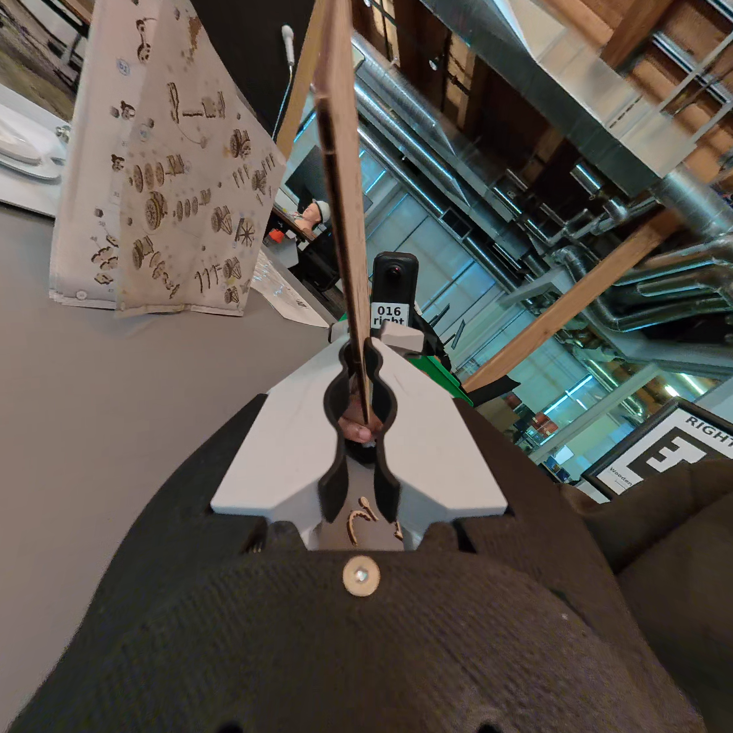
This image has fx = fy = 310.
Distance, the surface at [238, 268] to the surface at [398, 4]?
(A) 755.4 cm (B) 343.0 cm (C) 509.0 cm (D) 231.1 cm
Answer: (C)
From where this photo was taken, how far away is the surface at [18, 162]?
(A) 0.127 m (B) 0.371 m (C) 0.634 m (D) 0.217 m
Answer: (D)
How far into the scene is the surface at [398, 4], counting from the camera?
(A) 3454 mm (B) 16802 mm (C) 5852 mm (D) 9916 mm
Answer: (A)
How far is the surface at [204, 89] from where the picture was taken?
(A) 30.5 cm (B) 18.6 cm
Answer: (B)
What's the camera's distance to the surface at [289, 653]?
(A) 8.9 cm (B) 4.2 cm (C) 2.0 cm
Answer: (B)
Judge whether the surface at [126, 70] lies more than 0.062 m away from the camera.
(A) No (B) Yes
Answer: (B)
